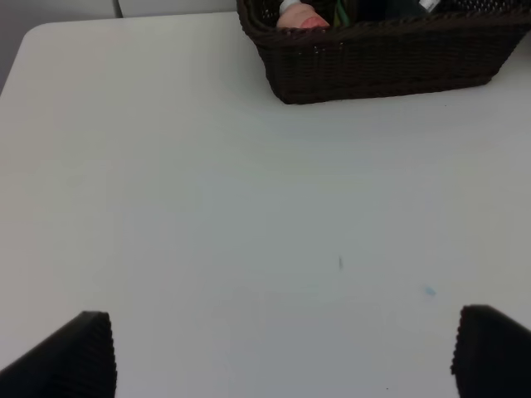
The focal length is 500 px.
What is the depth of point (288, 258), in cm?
40.8
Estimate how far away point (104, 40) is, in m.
0.595
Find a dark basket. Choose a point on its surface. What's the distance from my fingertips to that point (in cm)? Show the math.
Where the fingertips would meet: pixel (283, 324), depth ≈ 12.4 cm
Dark basket: pixel (374, 66), depth ≈ 47.2 cm
Forward = object depth - fingertip depth = 47.2 - 12.4 = 34.8 cm
Right of the fingertips ≈ 9.4 cm
Down from the fingertips ≈ -15.6 cm
Straight-line distance = sqrt(forward^2 + right^2 + down^2) = sqrt(34.8^2 + 9.4^2 + (-15.6)^2) = 39.3 cm
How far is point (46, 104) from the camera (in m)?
0.525
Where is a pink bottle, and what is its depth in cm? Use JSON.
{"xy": [299, 14], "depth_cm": 49.1}
